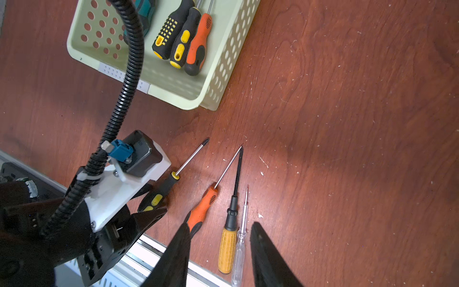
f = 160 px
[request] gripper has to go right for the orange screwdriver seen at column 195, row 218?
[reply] Nope.
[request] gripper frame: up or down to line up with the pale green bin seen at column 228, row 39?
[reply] Move the gripper up.
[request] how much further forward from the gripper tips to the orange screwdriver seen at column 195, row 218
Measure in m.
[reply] Around 0.10 meters to go.
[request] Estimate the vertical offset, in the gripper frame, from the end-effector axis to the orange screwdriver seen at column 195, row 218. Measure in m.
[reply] It's 0.11 meters down.
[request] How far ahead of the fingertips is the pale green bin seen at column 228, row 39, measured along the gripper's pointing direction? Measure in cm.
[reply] 13 centimeters along the approach axis.
